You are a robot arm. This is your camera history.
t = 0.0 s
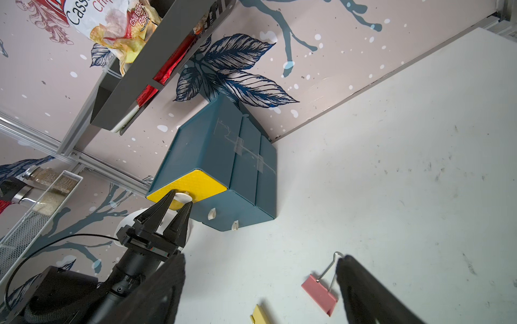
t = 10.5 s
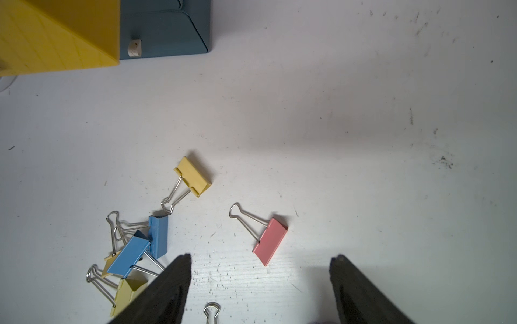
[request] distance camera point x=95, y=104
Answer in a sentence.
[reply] The camera is 30.0cm from point x=95, y=104.
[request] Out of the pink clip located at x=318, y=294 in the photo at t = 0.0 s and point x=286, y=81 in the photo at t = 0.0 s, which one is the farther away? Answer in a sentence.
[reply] Point x=286, y=81 in the photo at t = 0.0 s is the more distant one.
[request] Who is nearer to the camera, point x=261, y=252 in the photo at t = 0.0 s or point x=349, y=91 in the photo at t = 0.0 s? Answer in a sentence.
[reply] It looks like point x=261, y=252 in the photo at t = 0.0 s is nearer.
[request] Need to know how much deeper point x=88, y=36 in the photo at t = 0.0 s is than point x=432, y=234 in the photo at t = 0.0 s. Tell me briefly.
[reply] 6.7cm, approximately.
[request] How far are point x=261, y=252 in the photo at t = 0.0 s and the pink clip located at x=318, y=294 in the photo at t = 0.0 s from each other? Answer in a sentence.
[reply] The distance is about 14.3cm.
